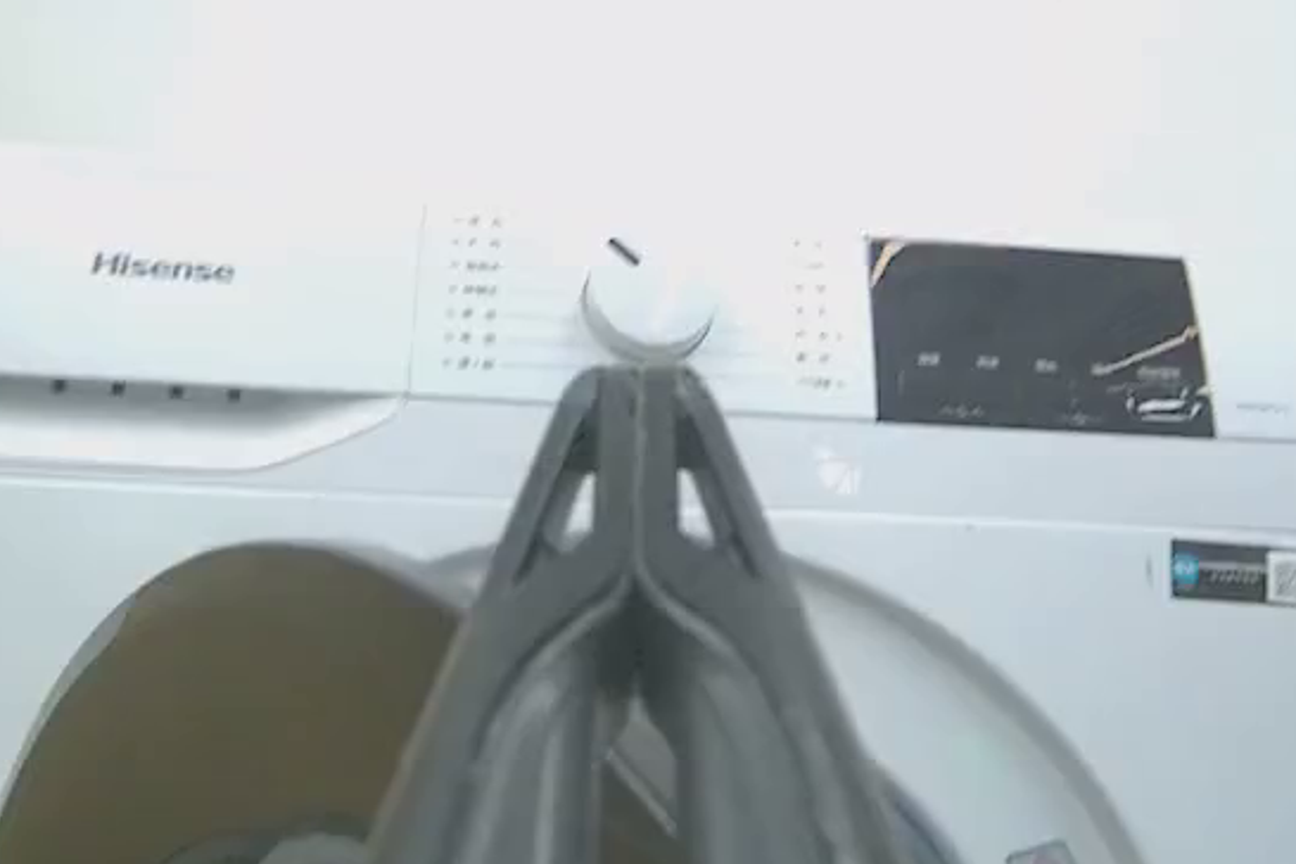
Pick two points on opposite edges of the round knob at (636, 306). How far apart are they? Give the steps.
Actual size: about 5.4 cm
Opposite edges: (588, 282), (703, 340)
Apparent size = sqrt((703 - 588)^2 + (340 - 282)^2) = 129 px
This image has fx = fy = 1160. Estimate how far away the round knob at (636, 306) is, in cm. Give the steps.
Distance from the camera = focal length * actual size / apparent size = 1160 * 5.4 / 129 = 48.6 cm
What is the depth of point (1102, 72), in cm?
97.6
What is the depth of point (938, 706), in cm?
48.3
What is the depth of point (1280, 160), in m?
0.972
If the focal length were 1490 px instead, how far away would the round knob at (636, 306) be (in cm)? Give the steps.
Distance from the camera = focal length * actual size / apparent size = 1490 * 5.4 / 129 = 62.4 cm
